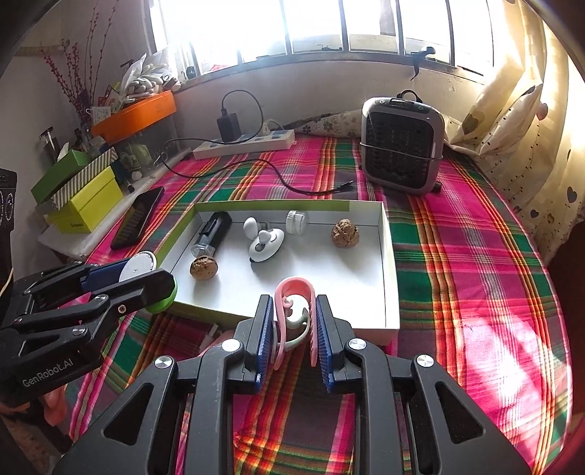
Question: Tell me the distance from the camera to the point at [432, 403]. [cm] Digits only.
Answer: 4.4

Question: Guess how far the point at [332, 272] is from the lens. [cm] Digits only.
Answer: 21.4

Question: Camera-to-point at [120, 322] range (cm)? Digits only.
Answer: 19.9

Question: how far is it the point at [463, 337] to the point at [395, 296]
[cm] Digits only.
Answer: 8.8

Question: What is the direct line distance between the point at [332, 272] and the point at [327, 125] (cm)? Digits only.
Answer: 40.1

